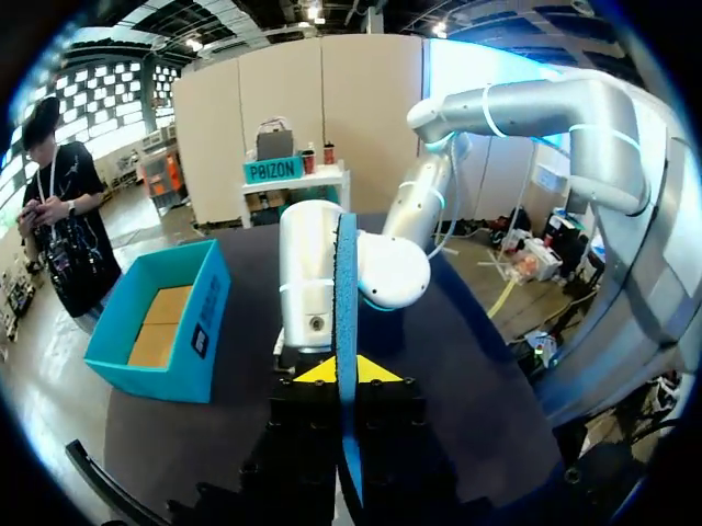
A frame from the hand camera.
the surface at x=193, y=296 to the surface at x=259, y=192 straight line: 4.3 ft
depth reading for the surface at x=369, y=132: 5.5 ft
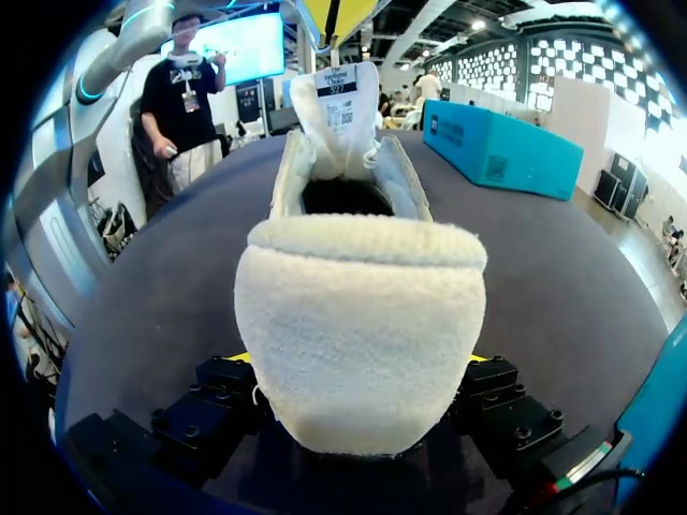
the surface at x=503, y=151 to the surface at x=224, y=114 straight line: 15.2 ft
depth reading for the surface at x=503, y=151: 1.0 ft
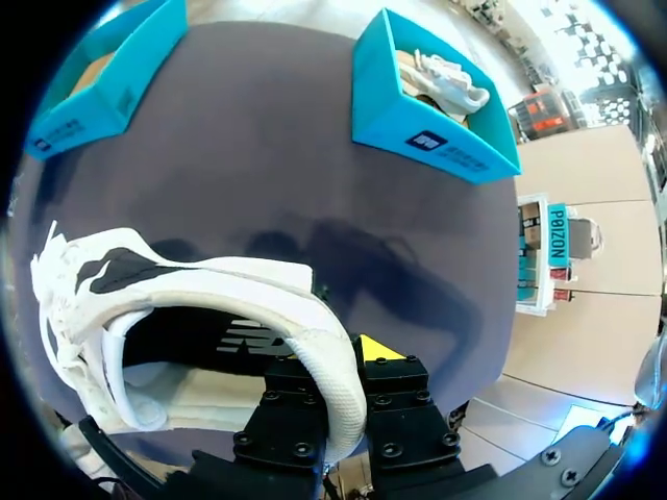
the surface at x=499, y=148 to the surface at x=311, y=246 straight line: 1.7 ft
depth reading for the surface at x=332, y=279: 1.1 ft
